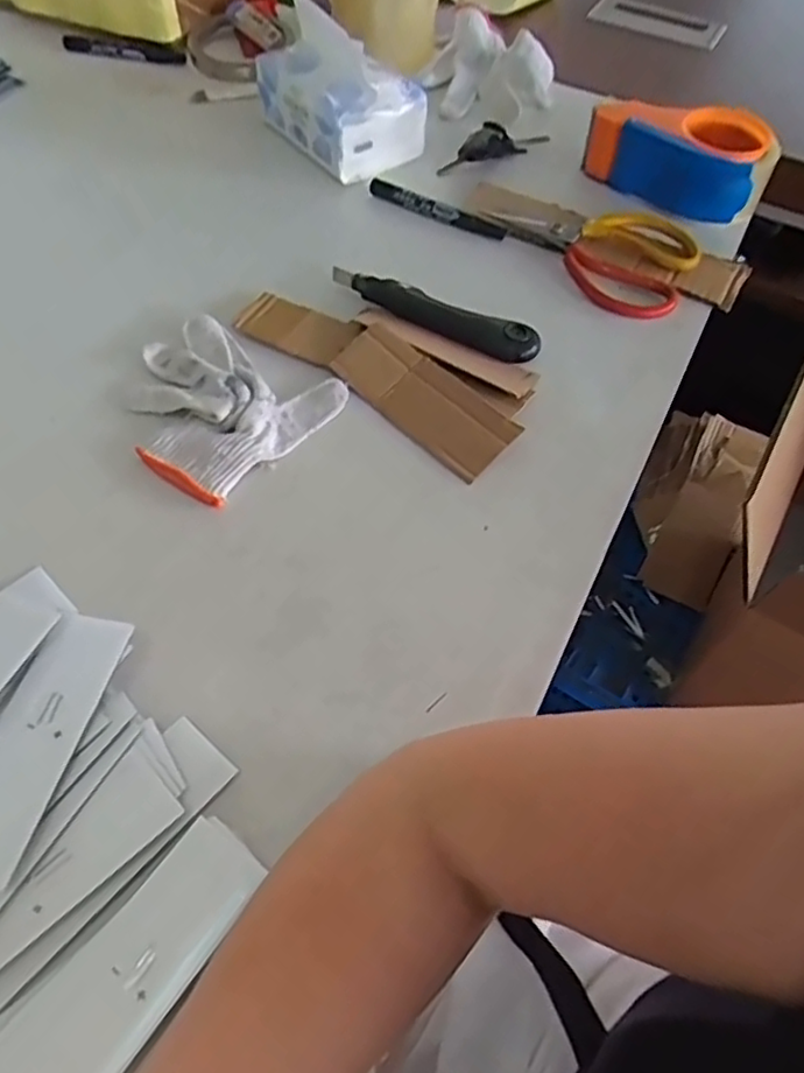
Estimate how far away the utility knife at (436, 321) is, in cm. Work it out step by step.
Edges: (334, 279), (540, 350)
Real size across the line of sight: about 16.8 cm
Size in the image = sqrt((540 - 334)^2 + (350 - 279)^2) = 218 px
Focal length: about 740 px
Distance = focal length * real size / size in the image = 740 * 16.8 / 218 = 57.0 cm
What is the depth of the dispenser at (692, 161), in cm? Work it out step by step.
Edges: (584, 149), (774, 167)
Real size across the line of sight: about 17.3 cm
Size in the image = sqrt((774 - 584)^2 + (167 - 149)^2) = 191 px
Distance = focal length * real size / size in the image = 740 * 17.3 / 191 = 67.0 cm
